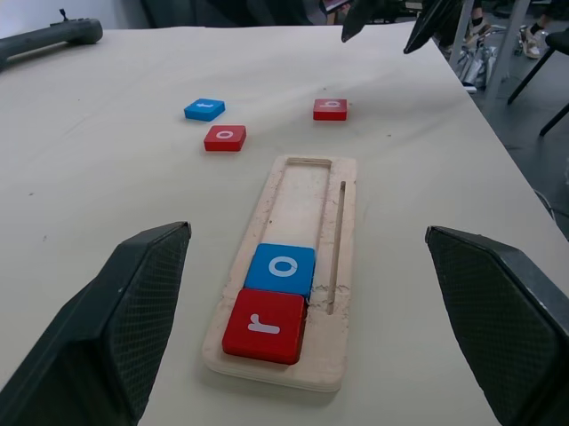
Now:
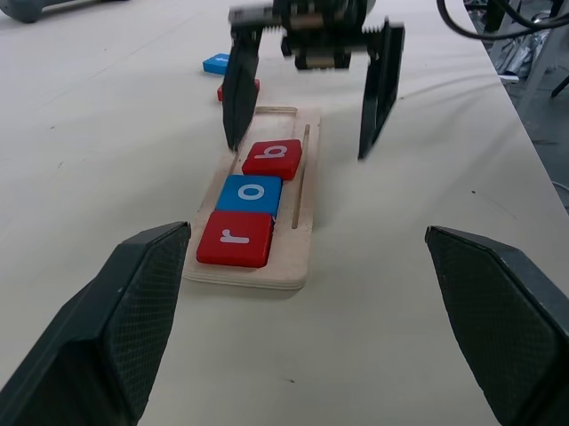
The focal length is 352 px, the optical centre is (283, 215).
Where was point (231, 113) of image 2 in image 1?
moved
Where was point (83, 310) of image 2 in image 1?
on the gripper
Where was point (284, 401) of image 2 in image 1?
out of view
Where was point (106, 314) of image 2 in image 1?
on the gripper
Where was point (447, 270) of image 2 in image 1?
on the gripper
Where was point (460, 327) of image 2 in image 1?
on the gripper
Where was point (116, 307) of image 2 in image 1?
on the gripper
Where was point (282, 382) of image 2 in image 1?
out of view
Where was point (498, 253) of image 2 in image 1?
on the gripper
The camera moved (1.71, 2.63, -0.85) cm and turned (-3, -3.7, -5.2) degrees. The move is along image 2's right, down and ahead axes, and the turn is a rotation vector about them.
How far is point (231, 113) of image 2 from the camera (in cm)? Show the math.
In image 1: it moved, so can't triangulate
Estimated depth ≈ 22.2 cm
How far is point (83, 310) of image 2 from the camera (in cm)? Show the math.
In image 1: it moves with the camera, so can't triangulate
Estimated depth ≈ 6.0 cm
